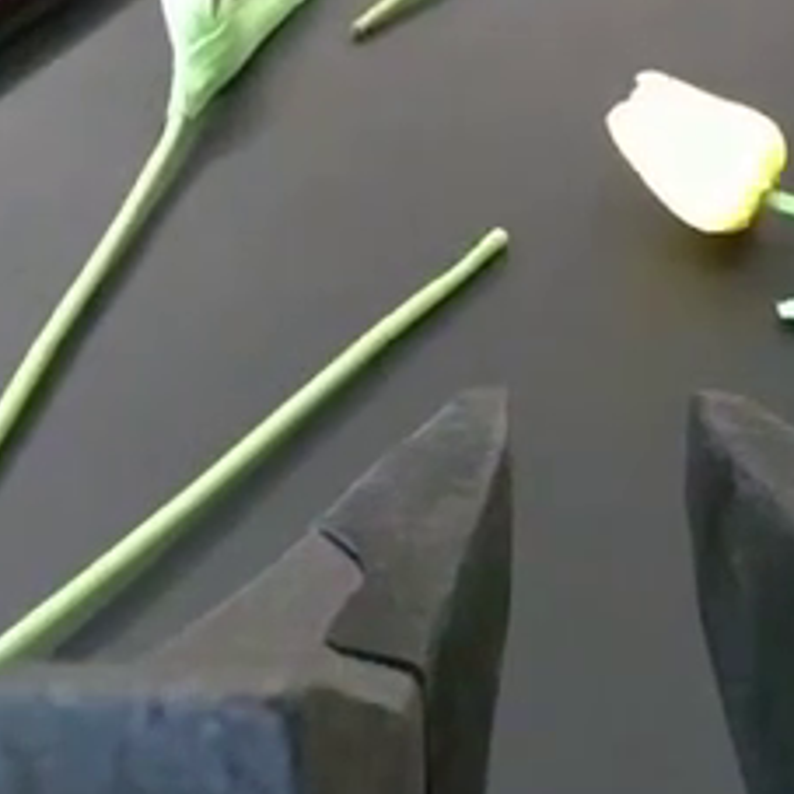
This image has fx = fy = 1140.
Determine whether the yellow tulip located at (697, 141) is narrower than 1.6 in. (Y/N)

Y

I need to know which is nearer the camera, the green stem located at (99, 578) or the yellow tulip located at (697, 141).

green stem

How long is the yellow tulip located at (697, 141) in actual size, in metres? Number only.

0.045

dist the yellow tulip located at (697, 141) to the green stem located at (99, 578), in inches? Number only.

6.5

